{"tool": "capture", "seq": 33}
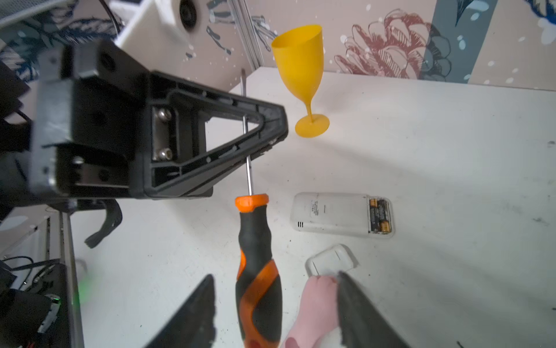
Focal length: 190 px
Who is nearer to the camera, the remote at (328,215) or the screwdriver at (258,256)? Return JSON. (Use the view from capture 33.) {"estimate": "screwdriver"}
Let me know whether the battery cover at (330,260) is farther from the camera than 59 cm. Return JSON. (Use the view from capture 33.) {"estimate": false}
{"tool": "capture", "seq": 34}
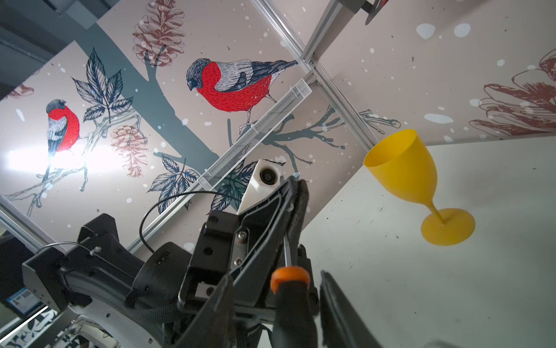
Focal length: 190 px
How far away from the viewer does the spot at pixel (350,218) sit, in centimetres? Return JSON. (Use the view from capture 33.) {"estimate_cm": 25.9}
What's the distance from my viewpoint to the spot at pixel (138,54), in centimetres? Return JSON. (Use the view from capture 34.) {"estimate_cm": 64.8}
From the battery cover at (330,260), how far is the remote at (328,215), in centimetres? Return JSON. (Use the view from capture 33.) {"estimate_cm": 5.3}
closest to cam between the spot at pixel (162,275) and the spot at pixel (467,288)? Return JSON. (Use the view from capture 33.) {"estimate": "spot at pixel (467,288)"}
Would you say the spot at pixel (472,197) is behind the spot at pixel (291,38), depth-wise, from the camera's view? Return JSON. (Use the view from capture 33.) {"estimate": false}
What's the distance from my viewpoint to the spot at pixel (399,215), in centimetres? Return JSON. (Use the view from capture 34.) {"estimate_cm": 41.9}
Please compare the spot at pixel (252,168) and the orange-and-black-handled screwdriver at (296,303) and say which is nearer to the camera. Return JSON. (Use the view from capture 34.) {"estimate": "orange-and-black-handled screwdriver at (296,303)"}
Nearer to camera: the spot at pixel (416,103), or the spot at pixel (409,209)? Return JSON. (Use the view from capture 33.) {"estimate": "spot at pixel (409,209)"}
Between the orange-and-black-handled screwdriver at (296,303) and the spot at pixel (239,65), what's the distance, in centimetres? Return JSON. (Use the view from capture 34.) {"estimate_cm": 75.3}
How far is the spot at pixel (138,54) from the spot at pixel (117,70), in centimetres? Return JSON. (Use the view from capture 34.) {"estimate_cm": 8.3}
